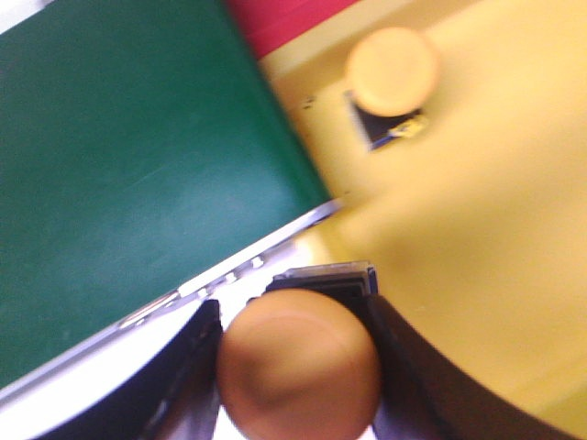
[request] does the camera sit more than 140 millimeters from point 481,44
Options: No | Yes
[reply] Yes
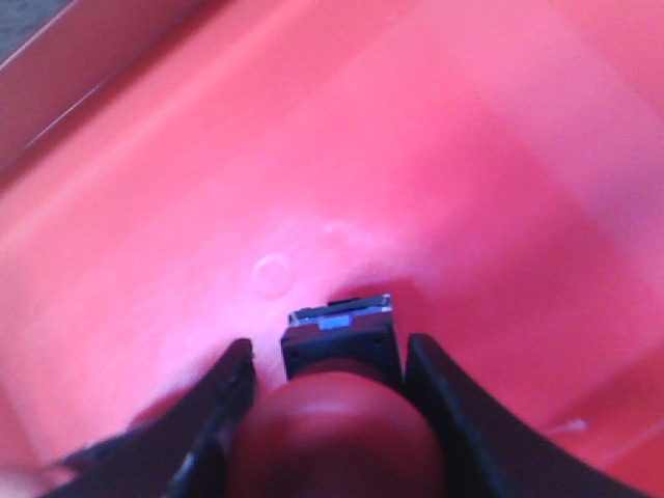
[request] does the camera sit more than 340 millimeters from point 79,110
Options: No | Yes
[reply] No
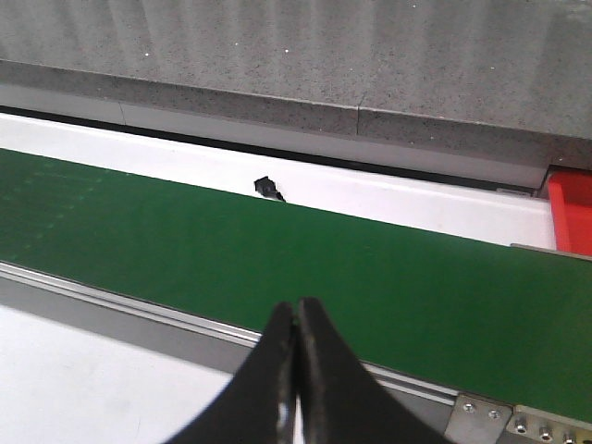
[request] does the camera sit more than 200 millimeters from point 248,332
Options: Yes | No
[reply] Yes
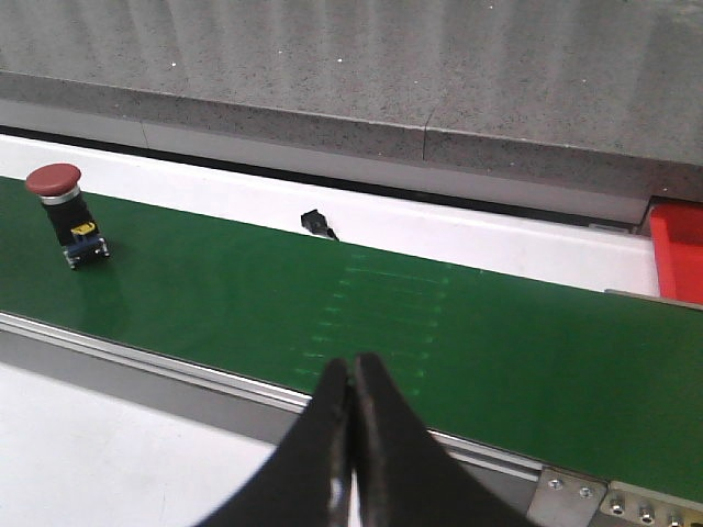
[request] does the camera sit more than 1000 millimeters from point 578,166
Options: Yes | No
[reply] No
